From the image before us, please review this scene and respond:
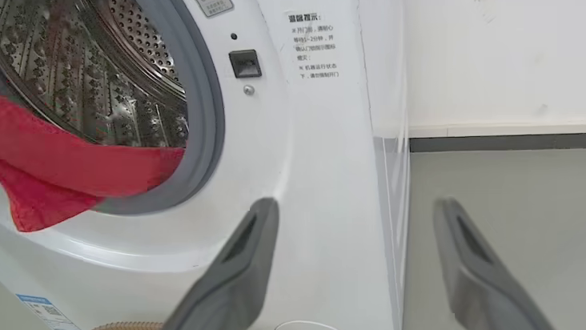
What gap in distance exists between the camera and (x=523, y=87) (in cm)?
82.4

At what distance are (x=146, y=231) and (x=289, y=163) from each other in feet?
0.793

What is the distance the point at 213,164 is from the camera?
0.406m

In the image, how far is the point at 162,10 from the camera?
31.9cm

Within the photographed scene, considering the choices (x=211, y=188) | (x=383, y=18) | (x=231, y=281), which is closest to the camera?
(x=231, y=281)

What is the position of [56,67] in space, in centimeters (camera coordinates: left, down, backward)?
(36.2, -14.9, -66.4)

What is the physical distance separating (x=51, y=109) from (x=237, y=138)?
0.349 meters

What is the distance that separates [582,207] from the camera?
2.350 ft

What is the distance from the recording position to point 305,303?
0.478m

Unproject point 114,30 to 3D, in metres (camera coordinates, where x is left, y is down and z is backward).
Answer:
(0.306, -0.234, -0.741)

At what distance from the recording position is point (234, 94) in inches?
13.75

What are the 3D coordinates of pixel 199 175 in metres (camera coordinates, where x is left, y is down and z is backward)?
(0.094, 0.011, -0.416)

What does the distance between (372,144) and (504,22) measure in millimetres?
638

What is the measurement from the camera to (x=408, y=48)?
857 mm

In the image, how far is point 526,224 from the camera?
72.0 centimetres

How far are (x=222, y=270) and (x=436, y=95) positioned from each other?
2.974ft

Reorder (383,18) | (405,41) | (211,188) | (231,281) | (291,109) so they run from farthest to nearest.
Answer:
1. (405,41)
2. (211,188)
3. (383,18)
4. (291,109)
5. (231,281)

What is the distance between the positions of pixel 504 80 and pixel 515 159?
7.72 inches

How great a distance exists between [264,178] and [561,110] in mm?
779

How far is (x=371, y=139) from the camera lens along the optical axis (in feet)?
1.040

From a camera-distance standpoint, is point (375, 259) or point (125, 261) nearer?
point (375, 259)

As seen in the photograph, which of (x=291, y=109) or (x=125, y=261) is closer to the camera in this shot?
(x=291, y=109)

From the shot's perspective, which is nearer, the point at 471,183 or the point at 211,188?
the point at 211,188
